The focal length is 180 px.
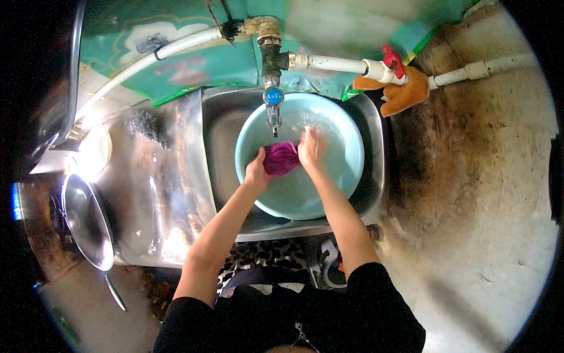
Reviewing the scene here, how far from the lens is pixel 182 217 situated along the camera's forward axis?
399 millimetres

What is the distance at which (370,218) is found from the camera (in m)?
0.47

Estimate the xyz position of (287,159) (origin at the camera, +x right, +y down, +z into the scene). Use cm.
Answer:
(-0.4, -5.7, 50.0)

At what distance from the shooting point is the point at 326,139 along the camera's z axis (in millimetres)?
497

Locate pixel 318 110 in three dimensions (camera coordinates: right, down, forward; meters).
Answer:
(0.081, -0.192, 0.471)

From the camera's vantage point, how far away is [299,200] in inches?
19.22

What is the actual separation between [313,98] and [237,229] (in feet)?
1.25

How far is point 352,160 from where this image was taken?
486 mm

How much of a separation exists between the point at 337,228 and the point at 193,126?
0.41 m

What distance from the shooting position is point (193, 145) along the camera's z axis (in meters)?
0.38

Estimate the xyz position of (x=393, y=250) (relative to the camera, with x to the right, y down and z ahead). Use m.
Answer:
(0.404, 0.274, 0.572)

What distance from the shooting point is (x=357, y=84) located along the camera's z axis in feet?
1.10

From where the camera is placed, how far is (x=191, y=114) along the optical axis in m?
0.37

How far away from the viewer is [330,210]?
39.3 cm

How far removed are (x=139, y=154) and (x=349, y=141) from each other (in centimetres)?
59.9
